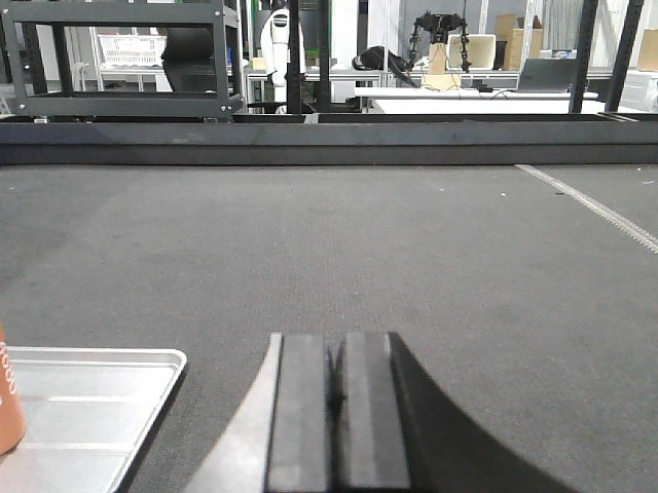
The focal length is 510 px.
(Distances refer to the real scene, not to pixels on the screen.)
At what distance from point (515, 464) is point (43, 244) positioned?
0.65 m

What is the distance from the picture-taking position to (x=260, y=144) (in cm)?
98.1

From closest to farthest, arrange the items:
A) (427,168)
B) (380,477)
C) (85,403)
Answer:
(380,477), (85,403), (427,168)

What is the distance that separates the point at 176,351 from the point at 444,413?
1.136 feet

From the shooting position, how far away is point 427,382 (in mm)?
96

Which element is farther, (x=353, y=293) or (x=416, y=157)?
(x=416, y=157)

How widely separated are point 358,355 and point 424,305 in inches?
15.02

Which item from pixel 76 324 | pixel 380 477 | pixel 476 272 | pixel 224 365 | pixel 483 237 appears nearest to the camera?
pixel 380 477

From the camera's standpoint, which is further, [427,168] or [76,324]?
[427,168]

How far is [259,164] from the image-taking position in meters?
0.99

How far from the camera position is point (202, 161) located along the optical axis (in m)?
1.00

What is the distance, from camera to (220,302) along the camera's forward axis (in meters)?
0.48

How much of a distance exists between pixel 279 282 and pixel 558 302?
271 mm

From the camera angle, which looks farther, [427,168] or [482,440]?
[427,168]

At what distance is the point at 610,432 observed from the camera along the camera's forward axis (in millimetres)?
320

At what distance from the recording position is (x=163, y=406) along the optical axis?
0.35 m

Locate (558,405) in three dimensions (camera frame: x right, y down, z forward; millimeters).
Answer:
(158, 117, 344)

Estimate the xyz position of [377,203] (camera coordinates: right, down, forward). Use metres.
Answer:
(0.080, -0.043, 0.766)

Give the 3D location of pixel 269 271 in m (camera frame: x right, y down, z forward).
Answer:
(-0.060, 0.043, 0.550)

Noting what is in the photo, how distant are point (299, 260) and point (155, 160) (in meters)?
0.55

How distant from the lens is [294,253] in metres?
0.60

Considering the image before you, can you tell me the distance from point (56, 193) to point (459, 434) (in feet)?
2.90

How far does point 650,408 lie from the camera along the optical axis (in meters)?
0.34
